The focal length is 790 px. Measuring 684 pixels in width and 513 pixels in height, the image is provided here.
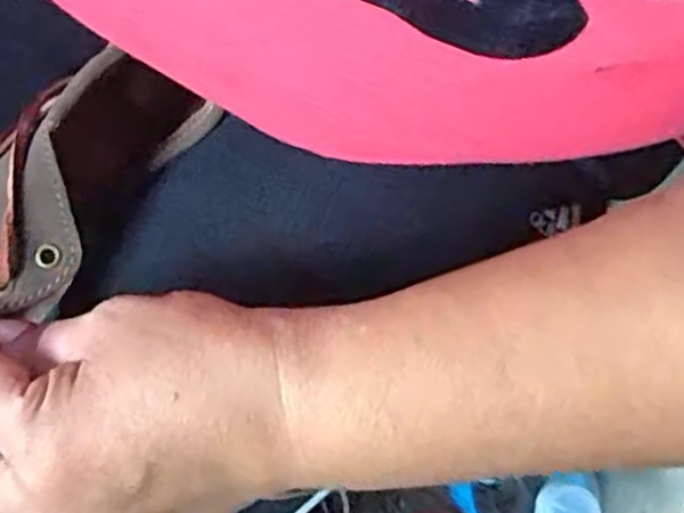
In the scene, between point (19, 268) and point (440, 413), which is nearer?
point (440, 413)

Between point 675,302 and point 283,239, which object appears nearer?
point 675,302

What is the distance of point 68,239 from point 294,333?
94 mm

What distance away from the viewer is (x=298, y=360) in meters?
0.226

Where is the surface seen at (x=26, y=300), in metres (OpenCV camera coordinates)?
(-0.110, 0.016, 0.267)

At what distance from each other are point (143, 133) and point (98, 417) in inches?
5.40

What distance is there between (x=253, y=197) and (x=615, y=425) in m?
0.137

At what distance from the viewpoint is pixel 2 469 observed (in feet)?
0.770

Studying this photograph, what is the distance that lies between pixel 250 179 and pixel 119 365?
0.096 m

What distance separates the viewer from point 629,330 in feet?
0.708

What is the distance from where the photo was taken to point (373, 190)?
0.286 metres

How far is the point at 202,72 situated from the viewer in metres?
0.266

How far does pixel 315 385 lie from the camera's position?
224 mm

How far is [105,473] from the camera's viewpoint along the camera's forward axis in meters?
0.220

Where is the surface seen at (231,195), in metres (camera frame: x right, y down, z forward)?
(-0.041, -0.023, 0.291)

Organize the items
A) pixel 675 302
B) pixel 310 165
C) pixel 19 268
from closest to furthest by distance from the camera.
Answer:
pixel 675 302, pixel 19 268, pixel 310 165

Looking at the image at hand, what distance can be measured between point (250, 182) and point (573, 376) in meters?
0.131

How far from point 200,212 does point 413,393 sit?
111mm

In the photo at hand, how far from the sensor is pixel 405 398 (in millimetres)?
220

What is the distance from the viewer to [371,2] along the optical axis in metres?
0.183

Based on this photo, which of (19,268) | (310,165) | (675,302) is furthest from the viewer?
(310,165)

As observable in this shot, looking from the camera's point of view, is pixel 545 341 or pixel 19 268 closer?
pixel 545 341

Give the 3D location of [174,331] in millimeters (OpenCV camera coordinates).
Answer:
(-49, 22, 232)
